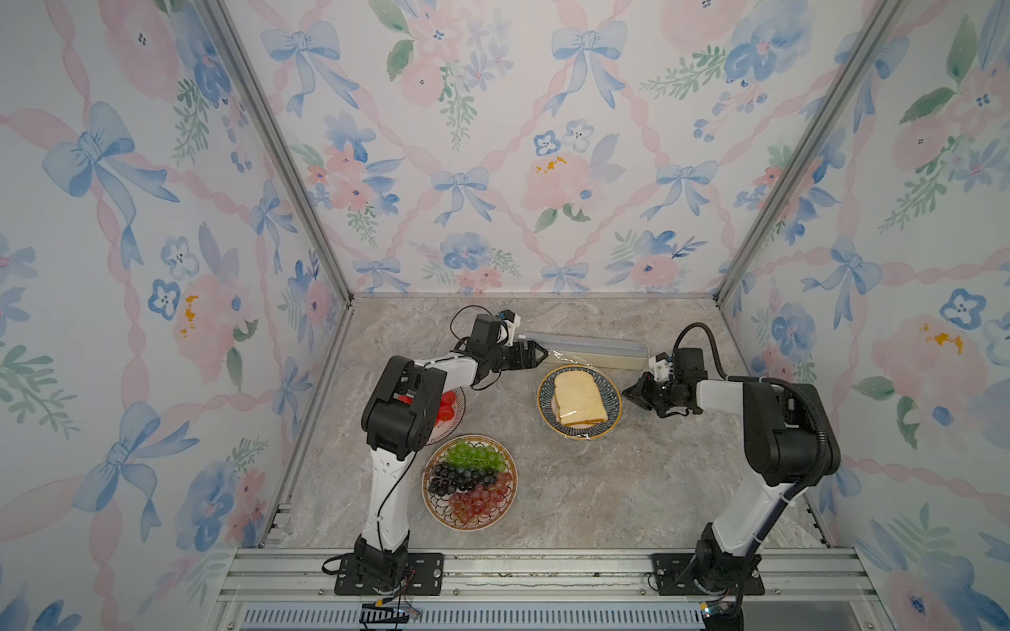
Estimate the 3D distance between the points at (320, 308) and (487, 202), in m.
0.57
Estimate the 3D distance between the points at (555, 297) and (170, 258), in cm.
92.5
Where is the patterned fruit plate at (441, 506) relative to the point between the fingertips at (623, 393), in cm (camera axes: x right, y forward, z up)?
-43.6, -18.5, -21.0
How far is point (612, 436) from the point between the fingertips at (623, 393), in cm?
12.4
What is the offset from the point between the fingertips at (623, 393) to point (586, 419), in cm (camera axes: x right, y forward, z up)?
-11.1, -8.5, -5.0
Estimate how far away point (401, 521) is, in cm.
65.6
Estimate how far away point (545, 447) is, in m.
0.93
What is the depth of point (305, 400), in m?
1.05
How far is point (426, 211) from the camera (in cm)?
104.6
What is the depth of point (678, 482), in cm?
87.7
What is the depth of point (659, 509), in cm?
84.0
